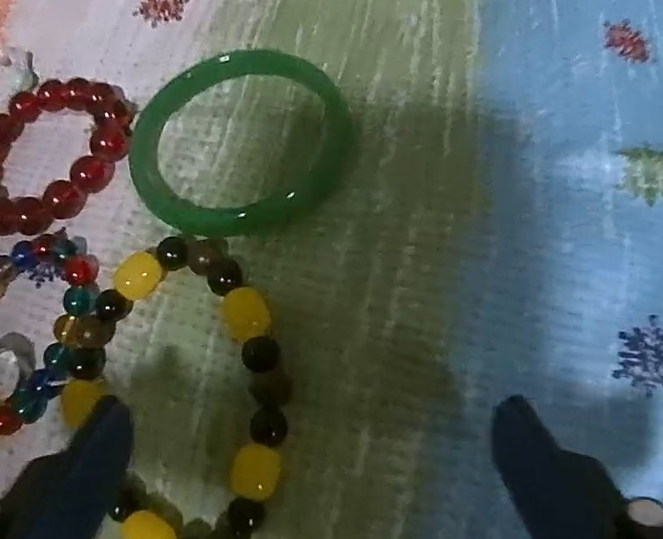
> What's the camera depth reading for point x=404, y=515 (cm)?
12.0
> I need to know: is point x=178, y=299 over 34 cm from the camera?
no
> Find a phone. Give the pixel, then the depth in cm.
phone not found
